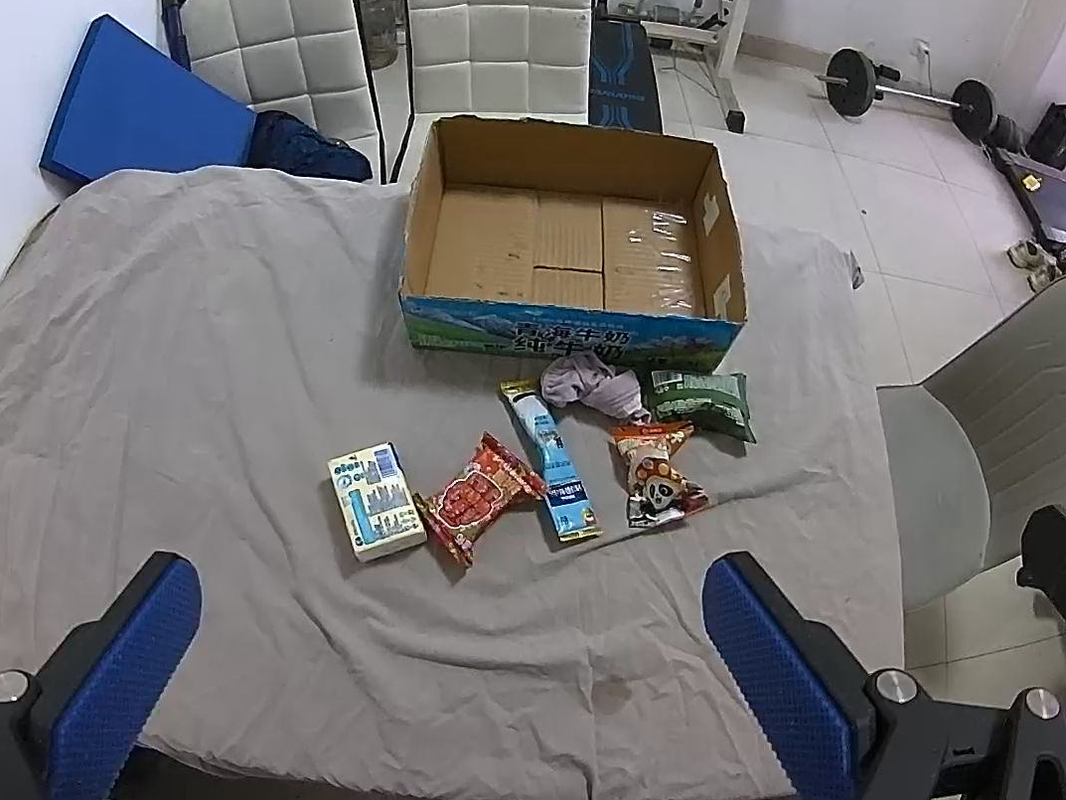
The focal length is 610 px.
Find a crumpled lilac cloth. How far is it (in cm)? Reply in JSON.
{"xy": [586, 389], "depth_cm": 58.6}
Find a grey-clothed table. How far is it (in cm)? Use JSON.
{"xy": [168, 337], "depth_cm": 66.5}
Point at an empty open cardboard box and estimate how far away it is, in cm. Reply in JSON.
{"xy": [571, 243], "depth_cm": 69.9}
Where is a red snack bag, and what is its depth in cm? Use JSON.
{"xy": [477, 498], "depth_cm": 54.4}
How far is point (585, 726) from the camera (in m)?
0.455
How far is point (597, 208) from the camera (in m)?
0.724
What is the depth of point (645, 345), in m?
0.579
